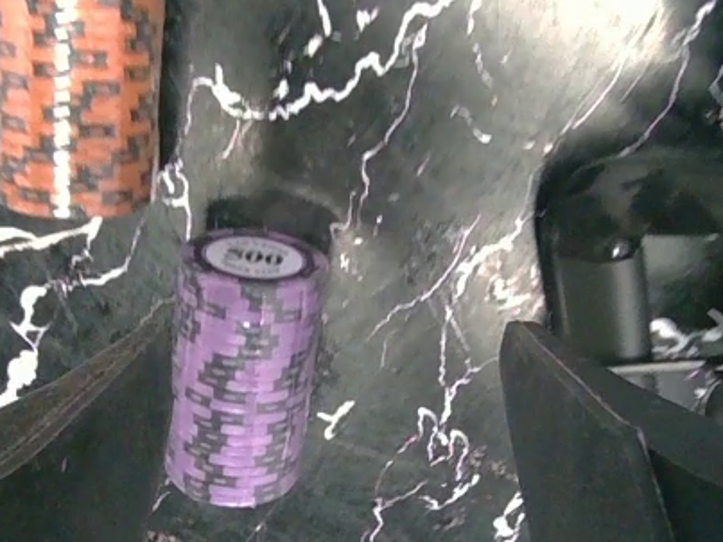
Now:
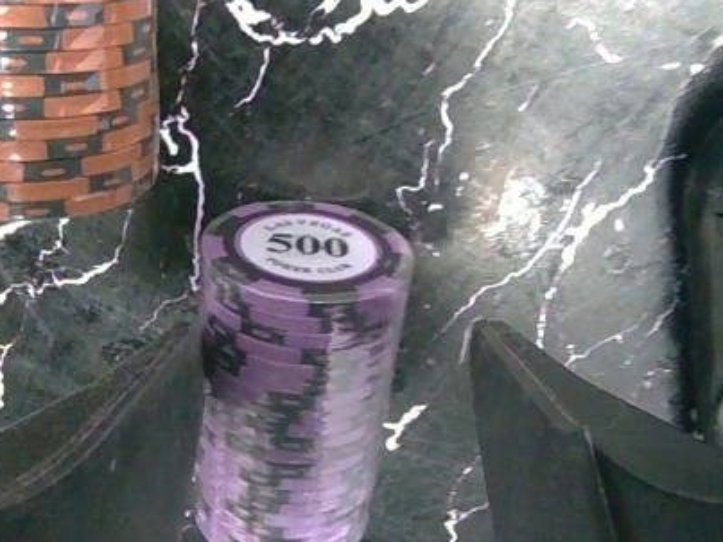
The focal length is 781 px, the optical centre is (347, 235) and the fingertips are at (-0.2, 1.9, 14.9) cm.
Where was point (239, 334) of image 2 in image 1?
[196, 310]
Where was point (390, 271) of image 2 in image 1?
[307, 276]
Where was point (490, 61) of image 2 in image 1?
[395, 137]
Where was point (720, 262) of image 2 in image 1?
[565, 292]
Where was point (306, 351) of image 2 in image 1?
[239, 324]
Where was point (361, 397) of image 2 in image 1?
[283, 366]
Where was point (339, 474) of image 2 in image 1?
[266, 426]
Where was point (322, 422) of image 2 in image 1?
[253, 381]
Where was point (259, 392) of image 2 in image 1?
[207, 354]
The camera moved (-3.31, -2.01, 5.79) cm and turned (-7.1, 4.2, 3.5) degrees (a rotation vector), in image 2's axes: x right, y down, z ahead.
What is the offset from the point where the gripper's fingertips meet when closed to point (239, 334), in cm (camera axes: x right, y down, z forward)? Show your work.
Same point in image 1: (196, 310)
Lens distortion: small
Without the rotation = (196, 310) rotated by (7.1, -4.2, -3.5) degrees = (139, 224)
Disparity in y = 224 − 334 = -110 px
Pixels from centre = 224 − 235 = -11 px
Depth = (focal length × move down − pixels from centre × move ahead) / disparity = (781 × (-2.01) − (-11) × 5.79) / (-110) = (-1569.81 − (-63.69)) / (-110) = -1506.12 / (-110) = 13.7 cm
Right of the camera = (x − centre x) × depth / focal length = (239 − 347) × 13.7 / 781 = -1.9 cm
Down from the camera = (y − centre y) × depth / focal length = (334 − 235) × 13.7 / 781 = 1.7 cm
Offset = (right, down, depth) − fingertips = (-1.9, 1.7, 13.7) − (-0.2, 1.9, 14.9) = (-1.7, -0.2, -1.2) cm
Would the fingertips close on that exact spot? maybe
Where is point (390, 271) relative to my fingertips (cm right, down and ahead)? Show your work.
Same point in image 1: (307, 276)
Lens distortion: small
Without the rotation = (307, 276) rotated by (7.1, -4.2, -3.5) degrees = (249, 183)
Disparity in x = 249 − 390 = -141 px
Pixels from centre = 249 − 347 = -98 px
Depth = (focal length × move right − pixels from centre × move ahead) / disparity = (781 × (-3.31) − (-98) × 5.79) / (-141) = (-2585.11 − (-567.42)) / (-141) = -2017.69 / (-141) = 14.3 cm
Right of the camera = (x − centre x) × depth / focal length = (390 − 347) × 14.3 / 781 = 0.8 cm
Down from the camera = (y − centre y) × depth / focal length = (271 − 235) × 14.3 / 781 = 0.7 cm
Offset = (right, down, depth) − fingertips = (0.8, 0.7, 14.3) − (-0.2, 1.9, 14.9) = (1.0, -1.2, -0.6) cm
Would the fingertips close on that exact spot? maybe
